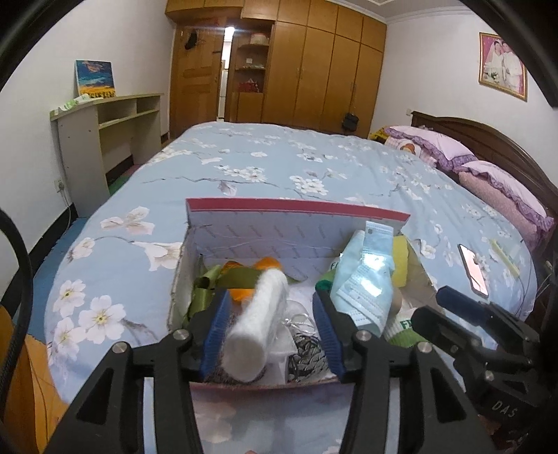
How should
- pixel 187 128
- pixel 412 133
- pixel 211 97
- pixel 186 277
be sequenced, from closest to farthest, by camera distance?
pixel 186 277 → pixel 412 133 → pixel 211 97 → pixel 187 128

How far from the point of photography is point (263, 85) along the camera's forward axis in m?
2.426

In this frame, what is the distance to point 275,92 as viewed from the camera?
7.554ft

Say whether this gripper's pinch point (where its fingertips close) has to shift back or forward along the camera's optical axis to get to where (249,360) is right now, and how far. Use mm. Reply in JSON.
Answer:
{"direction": "back", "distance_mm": 31}

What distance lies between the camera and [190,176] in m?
0.450

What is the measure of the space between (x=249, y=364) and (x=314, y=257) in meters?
0.206

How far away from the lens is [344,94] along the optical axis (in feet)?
7.653

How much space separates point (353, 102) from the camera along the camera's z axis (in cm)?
240.4

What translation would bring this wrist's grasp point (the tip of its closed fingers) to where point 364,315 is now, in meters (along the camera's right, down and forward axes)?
(0.082, 0.031, 0.033)

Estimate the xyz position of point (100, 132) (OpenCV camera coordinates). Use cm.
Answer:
(-131.7, -82.7, 111.3)

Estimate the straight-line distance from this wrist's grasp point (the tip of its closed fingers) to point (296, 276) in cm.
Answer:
13.3

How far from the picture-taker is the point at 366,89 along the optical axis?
227.2cm

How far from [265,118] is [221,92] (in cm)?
89.0

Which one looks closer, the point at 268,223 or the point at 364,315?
the point at 364,315

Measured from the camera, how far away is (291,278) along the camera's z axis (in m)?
0.256

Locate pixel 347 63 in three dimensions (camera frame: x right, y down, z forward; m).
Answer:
(1.058, -2.387, 2.031)

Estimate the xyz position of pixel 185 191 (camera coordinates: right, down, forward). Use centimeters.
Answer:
(-16.6, -9.3, 38.9)

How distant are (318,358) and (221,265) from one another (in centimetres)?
15.9

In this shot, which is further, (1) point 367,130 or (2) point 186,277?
(1) point 367,130

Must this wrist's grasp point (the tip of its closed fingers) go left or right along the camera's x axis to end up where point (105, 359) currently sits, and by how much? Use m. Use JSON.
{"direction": "left", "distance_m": 0.062}

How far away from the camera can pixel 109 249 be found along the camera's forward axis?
244mm

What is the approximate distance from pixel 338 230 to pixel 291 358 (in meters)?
0.165

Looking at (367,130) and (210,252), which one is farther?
(367,130)

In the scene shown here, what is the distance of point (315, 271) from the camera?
0.270 metres

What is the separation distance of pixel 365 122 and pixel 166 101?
2.992m

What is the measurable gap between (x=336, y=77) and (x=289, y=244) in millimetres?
3030

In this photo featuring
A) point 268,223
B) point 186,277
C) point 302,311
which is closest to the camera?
point 302,311
